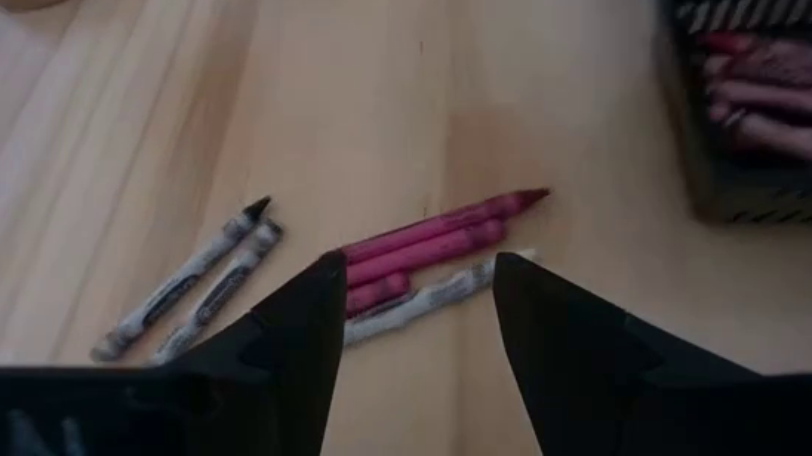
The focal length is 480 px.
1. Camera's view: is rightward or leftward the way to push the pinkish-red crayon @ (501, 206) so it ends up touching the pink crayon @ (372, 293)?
leftward
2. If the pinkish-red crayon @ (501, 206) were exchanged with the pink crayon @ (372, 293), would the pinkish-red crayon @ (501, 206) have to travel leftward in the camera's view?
yes
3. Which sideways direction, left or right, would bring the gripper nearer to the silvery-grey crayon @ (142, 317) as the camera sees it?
left
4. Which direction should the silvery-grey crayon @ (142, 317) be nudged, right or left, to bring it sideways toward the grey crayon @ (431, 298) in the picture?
right
